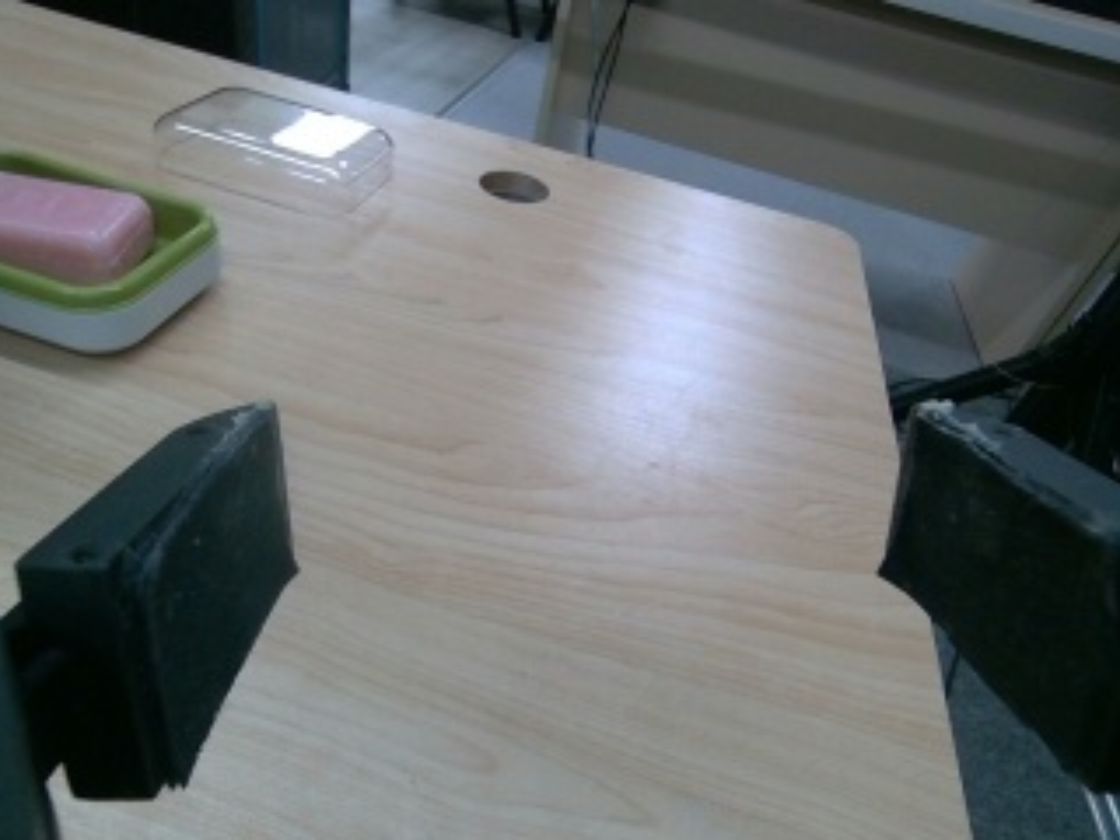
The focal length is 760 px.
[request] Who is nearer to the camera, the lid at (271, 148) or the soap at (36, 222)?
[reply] soap
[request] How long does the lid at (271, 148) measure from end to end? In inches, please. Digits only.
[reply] 5.2
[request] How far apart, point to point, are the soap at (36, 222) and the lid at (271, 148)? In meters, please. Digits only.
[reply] 0.152
